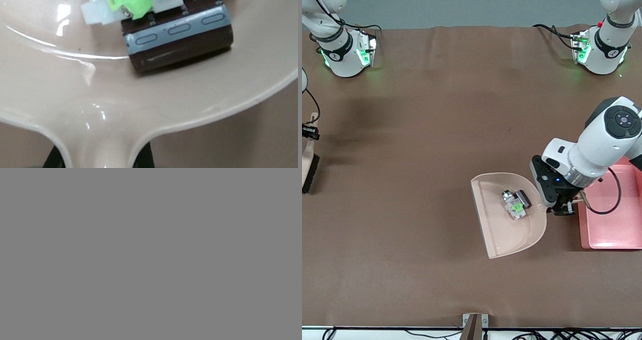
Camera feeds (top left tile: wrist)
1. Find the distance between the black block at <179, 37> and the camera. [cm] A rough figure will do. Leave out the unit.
18
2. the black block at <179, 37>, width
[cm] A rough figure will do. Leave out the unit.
3
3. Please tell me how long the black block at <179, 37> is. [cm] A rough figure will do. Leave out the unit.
6
